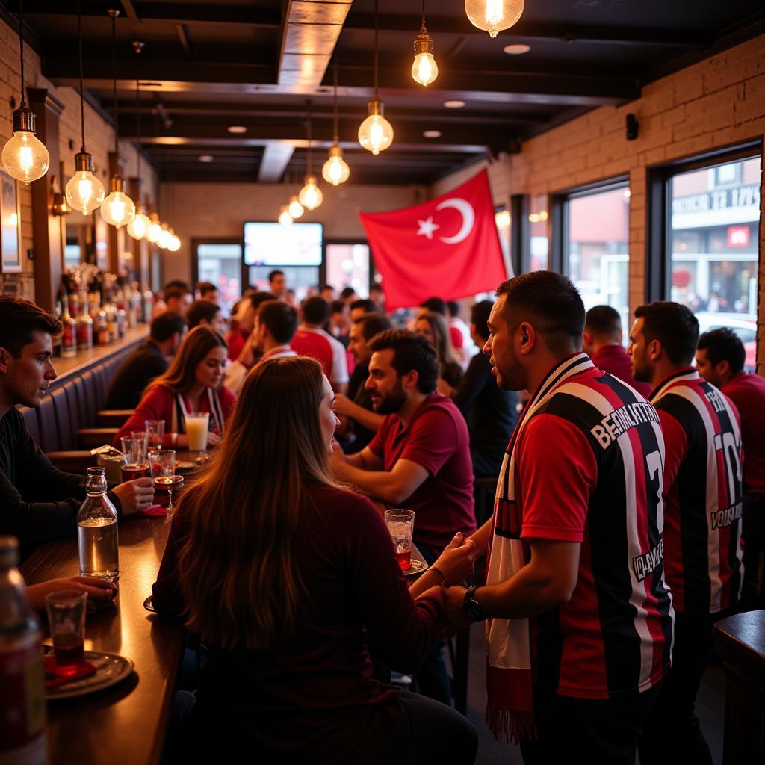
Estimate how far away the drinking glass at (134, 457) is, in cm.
294.5
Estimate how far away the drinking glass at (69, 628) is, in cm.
152.6
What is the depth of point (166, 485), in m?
3.018
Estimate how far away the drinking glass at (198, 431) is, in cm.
388.9
